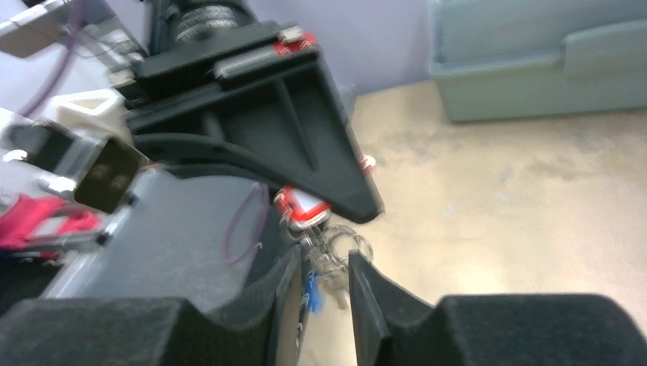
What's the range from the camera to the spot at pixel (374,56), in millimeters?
It's 707 millimeters away.
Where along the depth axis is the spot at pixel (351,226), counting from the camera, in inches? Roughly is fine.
About 20 inches from the camera.
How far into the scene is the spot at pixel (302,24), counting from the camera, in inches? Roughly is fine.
Depth: 27 inches.
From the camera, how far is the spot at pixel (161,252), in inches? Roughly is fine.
Maybe 24 inches.
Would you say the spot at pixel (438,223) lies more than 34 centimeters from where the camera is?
Yep
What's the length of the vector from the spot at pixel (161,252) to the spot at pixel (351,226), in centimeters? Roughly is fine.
Around 37 centimeters, point to point.
